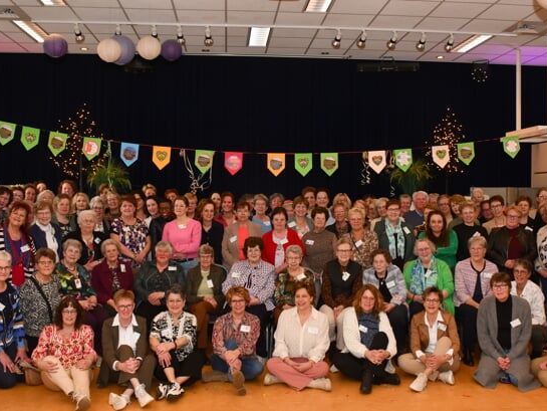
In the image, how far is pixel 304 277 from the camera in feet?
18.3

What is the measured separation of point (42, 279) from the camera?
5.13 m

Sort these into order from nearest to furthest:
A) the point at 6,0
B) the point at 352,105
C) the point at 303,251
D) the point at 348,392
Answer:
the point at 348,392, the point at 303,251, the point at 6,0, the point at 352,105

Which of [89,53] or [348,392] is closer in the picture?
[348,392]

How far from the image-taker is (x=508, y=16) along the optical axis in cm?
773

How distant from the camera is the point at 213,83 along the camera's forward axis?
1062 centimetres

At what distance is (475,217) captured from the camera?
635 centimetres

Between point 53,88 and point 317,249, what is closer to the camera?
point 317,249

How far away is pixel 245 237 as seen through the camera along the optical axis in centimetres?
625

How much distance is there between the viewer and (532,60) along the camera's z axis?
10616mm

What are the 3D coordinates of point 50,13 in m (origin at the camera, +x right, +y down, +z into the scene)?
(-2.63, -2.26, 7.61)

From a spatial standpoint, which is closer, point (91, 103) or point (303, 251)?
point (303, 251)

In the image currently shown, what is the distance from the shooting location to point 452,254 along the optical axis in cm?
612

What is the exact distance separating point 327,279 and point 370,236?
25.7 inches

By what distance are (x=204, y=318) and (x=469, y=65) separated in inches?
298

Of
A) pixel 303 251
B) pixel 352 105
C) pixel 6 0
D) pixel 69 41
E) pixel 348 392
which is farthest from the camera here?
pixel 352 105

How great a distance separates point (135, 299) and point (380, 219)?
2.56 meters

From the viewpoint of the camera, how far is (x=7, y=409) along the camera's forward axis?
4.47 m

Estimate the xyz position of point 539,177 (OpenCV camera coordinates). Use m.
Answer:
(3.76, -0.40, 9.11)

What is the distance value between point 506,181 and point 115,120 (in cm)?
678

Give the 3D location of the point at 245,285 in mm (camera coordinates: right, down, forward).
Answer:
(-246, 702, 5636)

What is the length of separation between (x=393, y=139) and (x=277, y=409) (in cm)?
725

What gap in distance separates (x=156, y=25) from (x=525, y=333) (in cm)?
560
